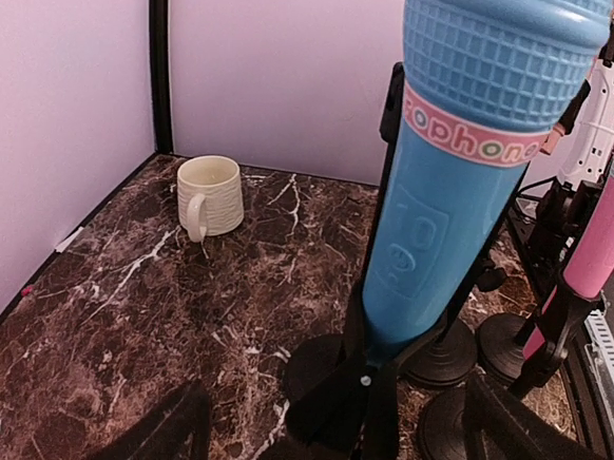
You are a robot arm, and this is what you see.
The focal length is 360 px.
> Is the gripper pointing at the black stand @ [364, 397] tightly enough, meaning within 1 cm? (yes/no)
No.
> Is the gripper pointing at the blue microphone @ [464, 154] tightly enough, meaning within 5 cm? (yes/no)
No.
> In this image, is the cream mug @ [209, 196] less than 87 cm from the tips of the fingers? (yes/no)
Yes.
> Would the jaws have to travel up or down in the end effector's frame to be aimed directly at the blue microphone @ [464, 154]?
Up.
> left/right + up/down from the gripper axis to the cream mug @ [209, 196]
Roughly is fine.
Left by 17 cm, down by 9 cm.
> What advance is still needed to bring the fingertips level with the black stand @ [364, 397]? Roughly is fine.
Roughly 2 cm.
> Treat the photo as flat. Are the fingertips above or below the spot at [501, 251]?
Below.
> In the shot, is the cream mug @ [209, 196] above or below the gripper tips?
Above.
